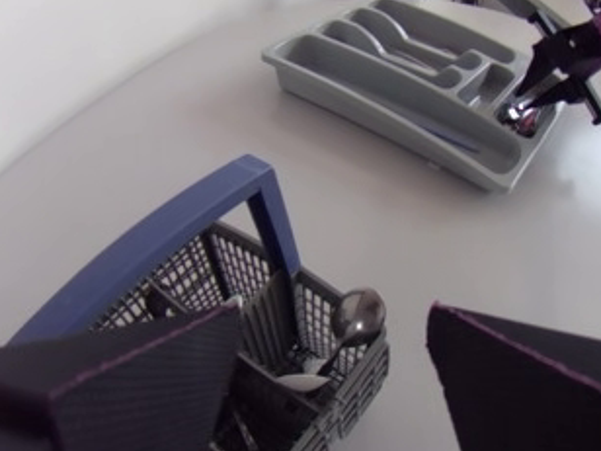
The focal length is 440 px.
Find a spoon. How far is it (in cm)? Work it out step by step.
Pixel: (360, 315)
Endpoints: (299, 391), (378, 294)
Span in the image = √((378 − 299)² + (391 − 294)²) = 125 px
Physical span ≈ 6.7 cm
Distance from the camera = focal length × physical span ÷ span in the image = 440 × 6.7 ÷ 125 = 23.6 cm
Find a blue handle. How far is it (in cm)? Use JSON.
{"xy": [242, 180], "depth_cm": 18.3}
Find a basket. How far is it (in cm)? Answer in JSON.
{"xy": [194, 264], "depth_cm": 29.8}
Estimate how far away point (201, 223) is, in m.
0.168
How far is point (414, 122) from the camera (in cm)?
54.2
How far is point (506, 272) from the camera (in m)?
0.396
